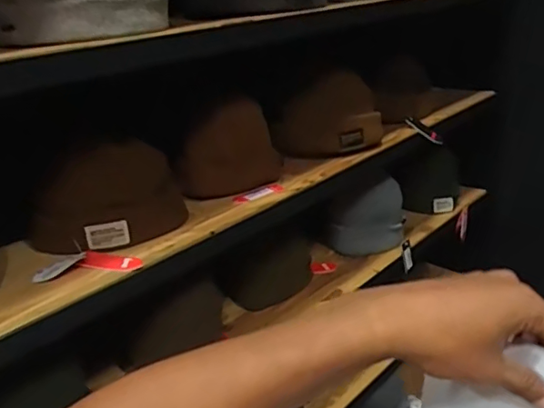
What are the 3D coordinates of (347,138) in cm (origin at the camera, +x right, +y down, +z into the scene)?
(11.3, -9.8, 84.3)

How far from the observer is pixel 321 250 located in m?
1.029

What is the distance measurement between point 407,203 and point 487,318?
748mm

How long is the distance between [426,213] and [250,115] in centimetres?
51.5

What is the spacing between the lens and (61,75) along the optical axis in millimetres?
547

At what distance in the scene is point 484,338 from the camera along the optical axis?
0.351m

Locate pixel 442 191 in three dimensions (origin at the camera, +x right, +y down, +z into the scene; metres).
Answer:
(0.340, -0.025, 1.117)

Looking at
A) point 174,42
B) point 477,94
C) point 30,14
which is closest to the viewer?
point 30,14

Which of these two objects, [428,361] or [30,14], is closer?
[428,361]

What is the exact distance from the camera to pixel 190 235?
64.2cm

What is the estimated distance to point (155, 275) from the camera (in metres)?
0.610

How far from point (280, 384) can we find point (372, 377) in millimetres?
743

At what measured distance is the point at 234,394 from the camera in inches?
13.27

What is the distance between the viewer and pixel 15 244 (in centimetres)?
63.4

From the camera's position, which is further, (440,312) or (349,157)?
(349,157)

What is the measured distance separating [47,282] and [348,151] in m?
0.464

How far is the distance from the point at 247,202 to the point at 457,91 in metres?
0.582

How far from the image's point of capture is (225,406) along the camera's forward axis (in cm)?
33.5

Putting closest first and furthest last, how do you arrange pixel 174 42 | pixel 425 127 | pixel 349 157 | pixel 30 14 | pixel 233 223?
1. pixel 30 14
2. pixel 174 42
3. pixel 233 223
4. pixel 349 157
5. pixel 425 127

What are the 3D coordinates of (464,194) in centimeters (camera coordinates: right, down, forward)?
(42.4, -2.2, 123.6)

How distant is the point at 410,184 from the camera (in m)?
1.070

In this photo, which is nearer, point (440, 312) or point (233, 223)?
point (440, 312)

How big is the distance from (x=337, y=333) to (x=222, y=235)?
34.3 centimetres
